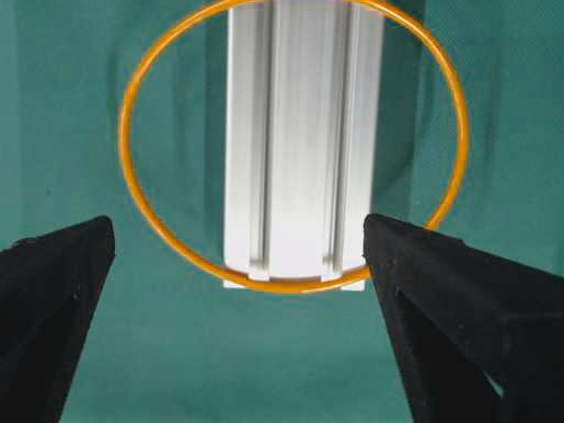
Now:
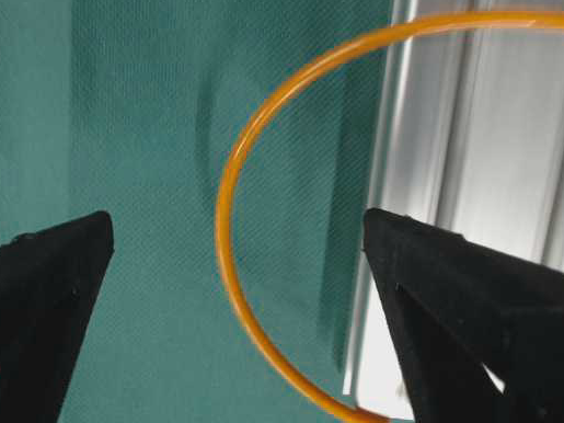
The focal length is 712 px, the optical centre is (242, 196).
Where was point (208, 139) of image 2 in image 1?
[115, 94]
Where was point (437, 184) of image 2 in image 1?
[264, 108]
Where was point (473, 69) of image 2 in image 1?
[276, 29]
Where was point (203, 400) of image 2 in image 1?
[129, 293]
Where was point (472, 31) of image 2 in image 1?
[271, 5]
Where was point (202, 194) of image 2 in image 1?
[115, 134]
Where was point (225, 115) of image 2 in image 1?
[125, 76]
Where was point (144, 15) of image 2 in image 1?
[64, 9]
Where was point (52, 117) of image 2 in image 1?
[5, 84]
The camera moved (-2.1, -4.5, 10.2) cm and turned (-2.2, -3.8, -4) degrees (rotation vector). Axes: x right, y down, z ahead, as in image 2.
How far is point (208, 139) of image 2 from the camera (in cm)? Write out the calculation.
Same point in image 1: (115, 94)
Lens distortion: small
Corrected for the turn = (115, 94) rotated by (2.2, 3.8, 4) degrees = (171, 60)
Parallax in y = 60 - 139 = -79 px
Pixels from centre = 60 - 196 = -136 px
Depth = (focal length × move down - pixels from centre × move ahead) / parallax = (712 × (-4.5) - (-136) × 10.2) / (-79) = (-3204 - (-1387.2)) / (-79) = -1816.8 / (-79) = 23.0 cm
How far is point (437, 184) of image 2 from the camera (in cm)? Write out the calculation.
Same point in image 1: (264, 108)
Lens distortion: small
Corrected for the turn = (264, 108) rotated by (2.2, 3.8, 4) degrees = (319, 83)
Parallax in x = 319 - 437 = -118 px
Pixels from centre = 319 - 242 = 77 px
Depth = (focal length × move right - pixels from centre × move ahead) / parallax = (712 × (-2.1) - 77 × 10.2) / (-118) = (-1495.2 - 785.4) / (-118) = -2280.6 / (-118) = 19.3 cm
